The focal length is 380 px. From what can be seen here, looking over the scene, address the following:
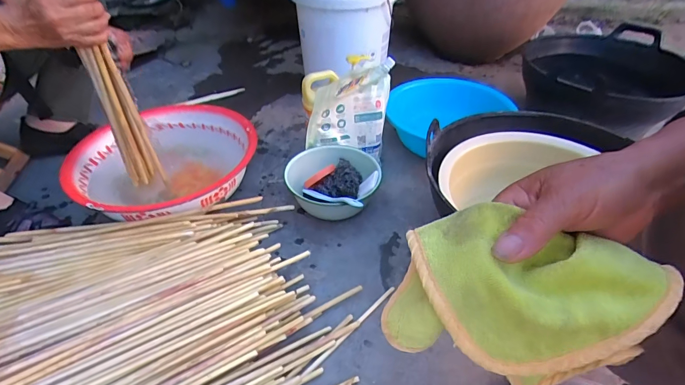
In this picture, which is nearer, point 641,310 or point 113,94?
point 641,310

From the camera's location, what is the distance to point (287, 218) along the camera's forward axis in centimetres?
80.2

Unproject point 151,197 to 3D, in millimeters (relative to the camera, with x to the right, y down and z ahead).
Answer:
(-406, 11, 809)

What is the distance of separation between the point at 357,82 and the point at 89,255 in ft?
1.979

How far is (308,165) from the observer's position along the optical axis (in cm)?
85.5

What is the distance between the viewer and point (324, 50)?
3.579 feet

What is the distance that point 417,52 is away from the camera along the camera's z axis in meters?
1.280

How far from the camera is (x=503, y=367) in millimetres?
220

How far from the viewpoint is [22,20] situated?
0.523 metres

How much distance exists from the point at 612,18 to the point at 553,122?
96.7cm

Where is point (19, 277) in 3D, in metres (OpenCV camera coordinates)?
(-0.560, 0.147, 0.658)

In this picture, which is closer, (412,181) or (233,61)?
(412,181)

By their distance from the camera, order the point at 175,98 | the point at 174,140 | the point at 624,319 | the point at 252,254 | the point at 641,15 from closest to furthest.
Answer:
the point at 624,319 → the point at 252,254 → the point at 174,140 → the point at 175,98 → the point at 641,15

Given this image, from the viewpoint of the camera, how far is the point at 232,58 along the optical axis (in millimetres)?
1374

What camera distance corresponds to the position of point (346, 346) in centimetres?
60.4

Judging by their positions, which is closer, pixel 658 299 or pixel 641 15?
pixel 658 299

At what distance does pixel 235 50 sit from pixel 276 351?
1.170 m

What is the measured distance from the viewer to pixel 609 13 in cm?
138.8

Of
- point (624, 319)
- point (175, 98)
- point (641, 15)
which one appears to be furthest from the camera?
point (641, 15)

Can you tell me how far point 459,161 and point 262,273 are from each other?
427 millimetres

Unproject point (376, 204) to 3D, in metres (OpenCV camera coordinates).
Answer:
(0.075, 0.027, 0.840)

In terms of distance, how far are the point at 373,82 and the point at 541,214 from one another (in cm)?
63.0

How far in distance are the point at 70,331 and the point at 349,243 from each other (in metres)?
0.463
